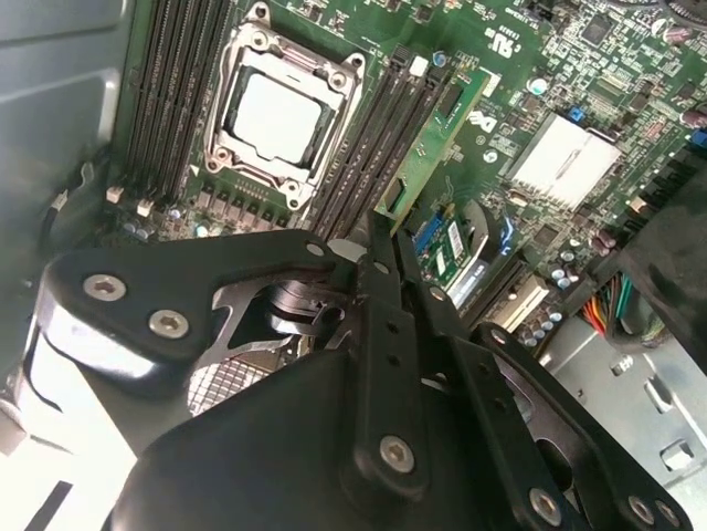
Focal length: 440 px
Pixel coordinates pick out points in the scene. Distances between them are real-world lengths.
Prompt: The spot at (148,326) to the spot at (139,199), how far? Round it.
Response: approximately 24 centimeters

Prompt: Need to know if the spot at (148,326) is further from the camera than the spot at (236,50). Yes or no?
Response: no

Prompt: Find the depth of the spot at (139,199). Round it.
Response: approximately 28 centimeters

